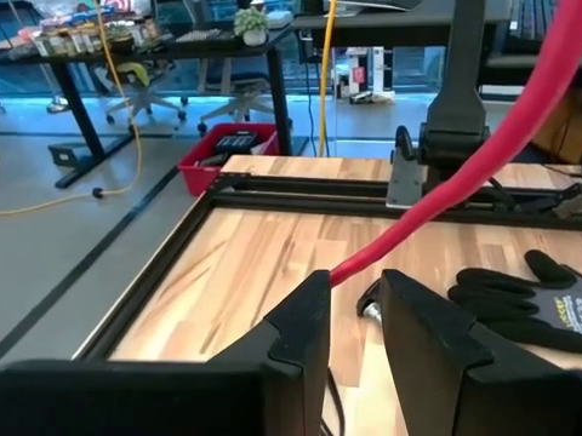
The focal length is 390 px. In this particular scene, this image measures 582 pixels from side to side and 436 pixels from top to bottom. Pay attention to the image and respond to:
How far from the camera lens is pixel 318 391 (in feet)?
0.239

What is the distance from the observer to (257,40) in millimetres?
1725

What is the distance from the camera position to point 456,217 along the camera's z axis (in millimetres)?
547

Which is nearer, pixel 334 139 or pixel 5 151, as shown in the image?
pixel 334 139

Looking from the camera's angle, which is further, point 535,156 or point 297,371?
point 535,156

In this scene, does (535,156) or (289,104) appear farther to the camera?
(289,104)

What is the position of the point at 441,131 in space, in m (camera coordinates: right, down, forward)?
(0.191, -0.109, 0.485)

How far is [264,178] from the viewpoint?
2.219 feet

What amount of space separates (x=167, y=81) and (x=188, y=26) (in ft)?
3.981

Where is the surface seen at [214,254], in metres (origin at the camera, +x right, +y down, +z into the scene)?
(-0.107, 0.052, 0.556)

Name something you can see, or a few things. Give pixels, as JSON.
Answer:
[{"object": "red cord", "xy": [342, 267]}]

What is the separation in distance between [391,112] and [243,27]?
5.017ft

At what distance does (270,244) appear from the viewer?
56.2cm

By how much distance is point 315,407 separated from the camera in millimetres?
70

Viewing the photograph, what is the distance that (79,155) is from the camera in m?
2.764

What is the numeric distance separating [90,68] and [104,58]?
1.620 meters

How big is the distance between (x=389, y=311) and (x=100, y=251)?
2077mm

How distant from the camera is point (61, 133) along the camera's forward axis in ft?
10.849
